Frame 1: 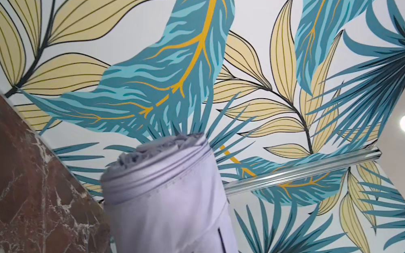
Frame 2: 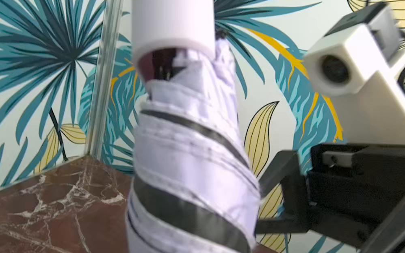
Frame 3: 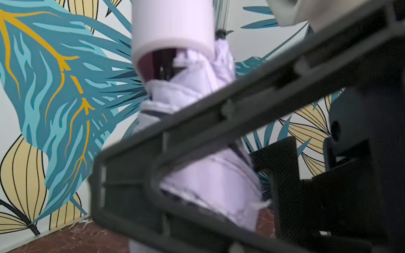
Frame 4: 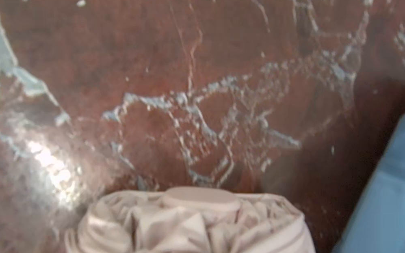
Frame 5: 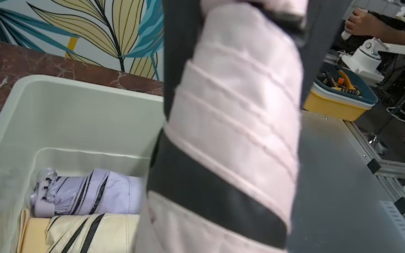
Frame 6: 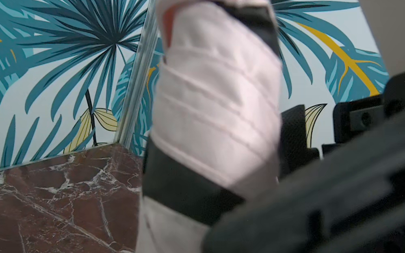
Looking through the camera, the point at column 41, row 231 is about 427 millimetres away.
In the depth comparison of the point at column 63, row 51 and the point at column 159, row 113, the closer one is the point at column 159, row 113.
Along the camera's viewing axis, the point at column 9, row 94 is 519 millimetres out.
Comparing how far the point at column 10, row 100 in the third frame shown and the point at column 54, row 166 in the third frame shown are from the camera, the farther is the point at column 54, row 166 in the third frame shown.
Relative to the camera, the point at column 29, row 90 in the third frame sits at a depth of 495 millimetres.
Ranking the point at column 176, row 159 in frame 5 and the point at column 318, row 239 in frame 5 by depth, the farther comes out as the point at column 318, row 239 in frame 5.
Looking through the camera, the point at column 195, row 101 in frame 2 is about 70 millimetres away.
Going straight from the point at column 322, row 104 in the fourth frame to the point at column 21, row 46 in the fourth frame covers 98 millimetres.
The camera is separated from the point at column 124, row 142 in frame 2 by 860 millimetres.
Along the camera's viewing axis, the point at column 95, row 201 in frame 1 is 796 millimetres out.
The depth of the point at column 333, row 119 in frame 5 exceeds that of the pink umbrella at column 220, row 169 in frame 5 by 835 millimetres.
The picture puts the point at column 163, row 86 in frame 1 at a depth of 618 millimetres.
